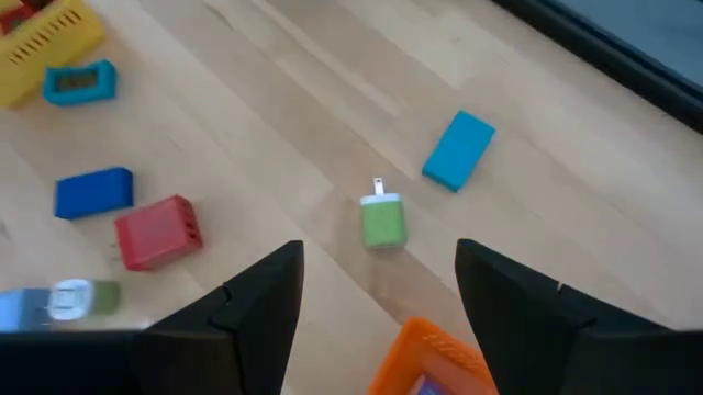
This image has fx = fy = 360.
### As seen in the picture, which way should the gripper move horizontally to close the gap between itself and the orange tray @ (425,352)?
right

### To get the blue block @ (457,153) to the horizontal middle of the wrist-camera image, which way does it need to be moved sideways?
left

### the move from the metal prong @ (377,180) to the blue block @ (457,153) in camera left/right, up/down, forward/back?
right: 6.5 cm, up: 2.2 cm, back: 1.3 cm

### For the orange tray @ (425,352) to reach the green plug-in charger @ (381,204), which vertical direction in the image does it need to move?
up

